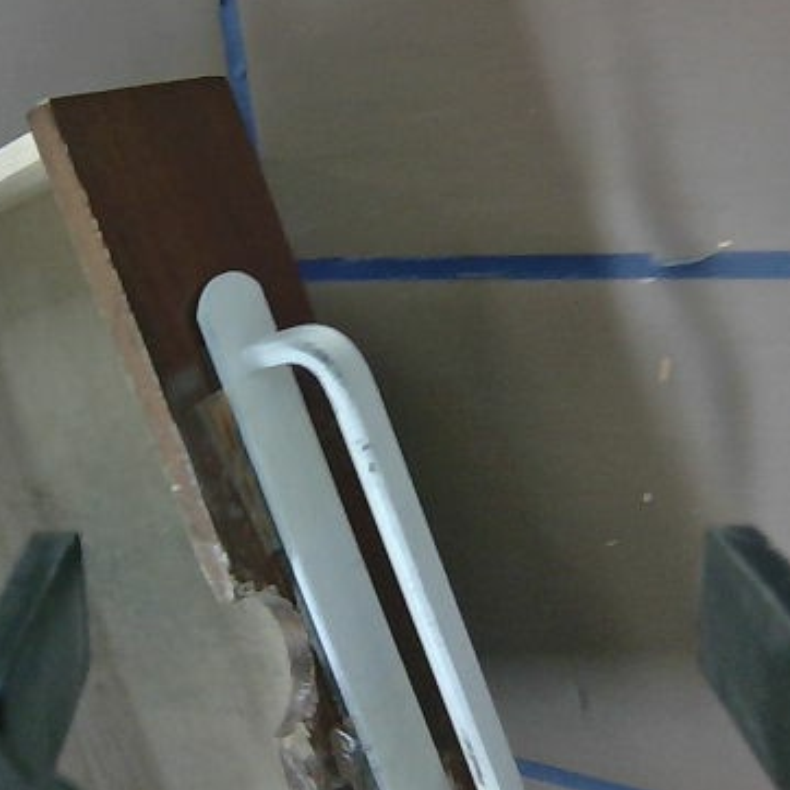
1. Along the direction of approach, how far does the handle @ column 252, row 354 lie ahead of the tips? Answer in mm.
approx. 122 mm
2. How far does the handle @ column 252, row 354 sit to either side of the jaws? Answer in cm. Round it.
left 3 cm
